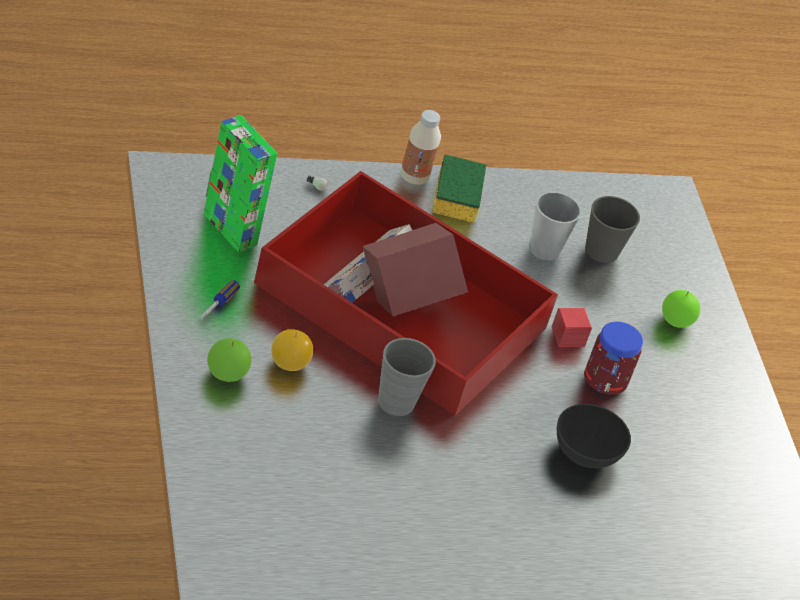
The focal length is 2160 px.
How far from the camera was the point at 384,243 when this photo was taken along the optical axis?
129.12 inches

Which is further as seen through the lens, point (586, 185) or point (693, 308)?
point (586, 185)

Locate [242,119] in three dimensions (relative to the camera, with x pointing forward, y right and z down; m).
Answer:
(3.271, -0.238, -0.273)

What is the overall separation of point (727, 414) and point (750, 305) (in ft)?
3.870

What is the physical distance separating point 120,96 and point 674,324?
5.175ft

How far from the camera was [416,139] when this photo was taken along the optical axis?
137.36 inches

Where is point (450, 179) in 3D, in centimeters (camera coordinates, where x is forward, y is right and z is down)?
(351.5, 8.2, -19.6)

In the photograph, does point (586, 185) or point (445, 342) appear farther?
point (586, 185)

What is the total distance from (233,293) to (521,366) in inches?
17.76

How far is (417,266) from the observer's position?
10.581 ft

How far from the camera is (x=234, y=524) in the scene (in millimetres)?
2958

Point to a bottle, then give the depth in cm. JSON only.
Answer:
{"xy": [421, 149], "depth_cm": 349.6}

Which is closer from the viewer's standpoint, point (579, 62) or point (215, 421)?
point (215, 421)

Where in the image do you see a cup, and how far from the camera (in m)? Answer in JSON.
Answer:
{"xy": [404, 375], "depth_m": 3.091}

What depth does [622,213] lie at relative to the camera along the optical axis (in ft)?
11.495

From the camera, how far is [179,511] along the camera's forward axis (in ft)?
9.693

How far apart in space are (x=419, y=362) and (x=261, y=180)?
0.372 metres

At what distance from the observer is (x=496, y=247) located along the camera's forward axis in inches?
136.87

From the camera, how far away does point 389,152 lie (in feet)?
14.995
